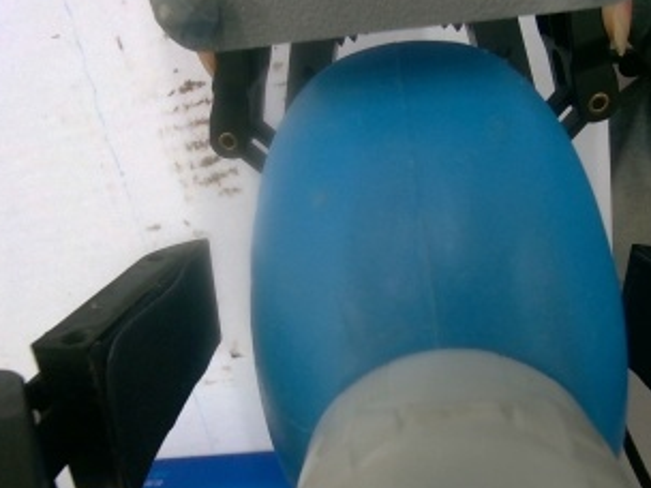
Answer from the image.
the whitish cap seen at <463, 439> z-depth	5 centimeters
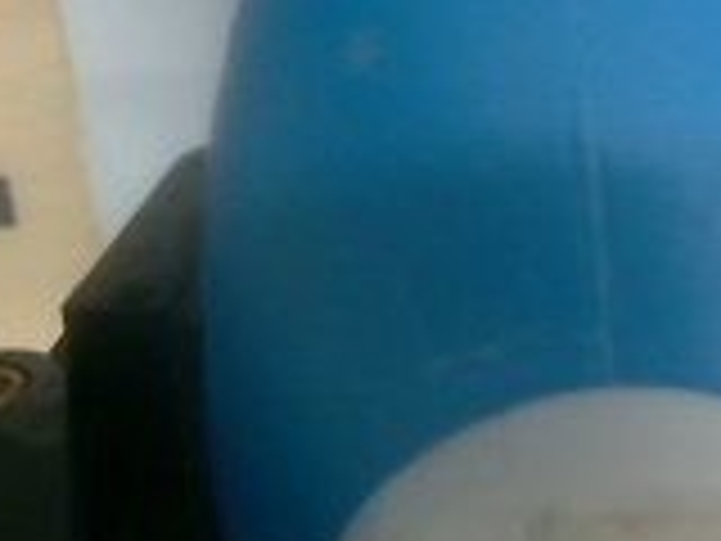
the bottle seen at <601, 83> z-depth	7 centimeters
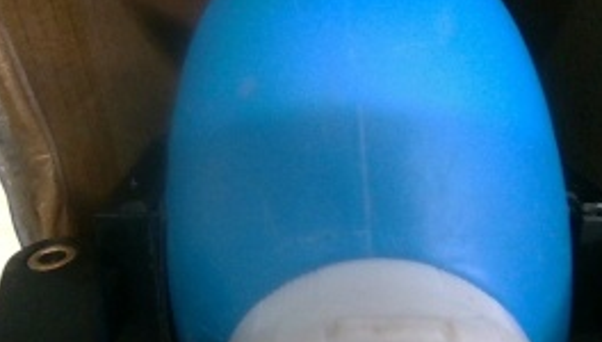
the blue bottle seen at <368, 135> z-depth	7 centimeters
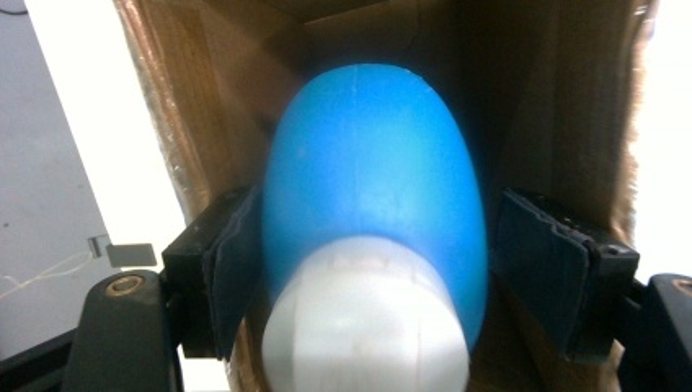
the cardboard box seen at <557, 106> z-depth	9 centimeters
